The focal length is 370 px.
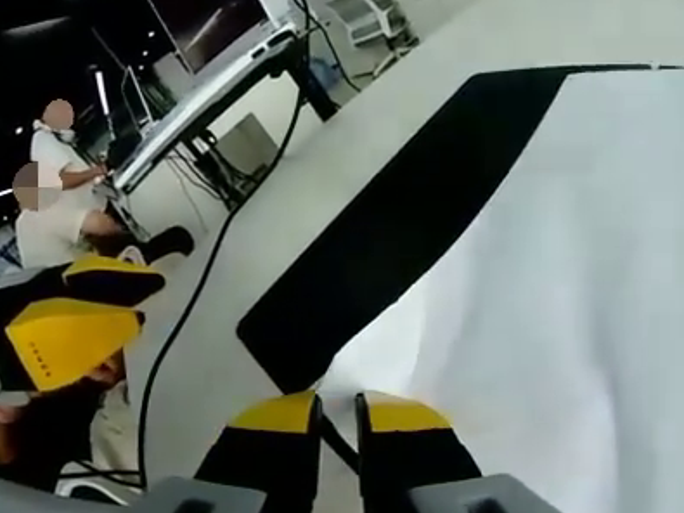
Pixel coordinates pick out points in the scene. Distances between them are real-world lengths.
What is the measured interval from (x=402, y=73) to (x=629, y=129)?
348mm

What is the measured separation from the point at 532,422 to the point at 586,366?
2.6 centimetres

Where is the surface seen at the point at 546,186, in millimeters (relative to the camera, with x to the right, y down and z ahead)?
(107, -35, 168)

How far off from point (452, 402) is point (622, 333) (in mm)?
66

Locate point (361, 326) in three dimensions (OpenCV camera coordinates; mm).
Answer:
(10, 35, 179)

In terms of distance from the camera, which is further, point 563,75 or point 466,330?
point 563,75

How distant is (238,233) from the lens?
0.357 meters

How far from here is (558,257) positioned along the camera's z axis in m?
0.136

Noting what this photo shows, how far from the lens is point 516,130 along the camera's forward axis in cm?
21.7

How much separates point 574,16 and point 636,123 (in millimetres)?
281

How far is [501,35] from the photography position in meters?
0.363

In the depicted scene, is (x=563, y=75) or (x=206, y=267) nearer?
(x=563, y=75)

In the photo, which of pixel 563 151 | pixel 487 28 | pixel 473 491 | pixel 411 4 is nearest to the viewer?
pixel 473 491

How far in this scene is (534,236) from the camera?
0.500 ft

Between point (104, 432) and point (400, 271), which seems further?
point (104, 432)

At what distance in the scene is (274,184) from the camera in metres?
0.395

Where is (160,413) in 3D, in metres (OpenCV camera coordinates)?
(-0.126, 0.112, 0.218)

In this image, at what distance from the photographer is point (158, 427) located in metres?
0.208

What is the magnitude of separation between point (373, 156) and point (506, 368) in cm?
23.2

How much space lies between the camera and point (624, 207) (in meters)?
0.127

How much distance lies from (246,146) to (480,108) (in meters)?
1.737

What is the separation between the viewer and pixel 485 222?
0.582ft

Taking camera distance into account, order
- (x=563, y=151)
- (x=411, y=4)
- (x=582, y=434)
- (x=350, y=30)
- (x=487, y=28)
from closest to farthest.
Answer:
(x=582, y=434) → (x=563, y=151) → (x=487, y=28) → (x=411, y=4) → (x=350, y=30)
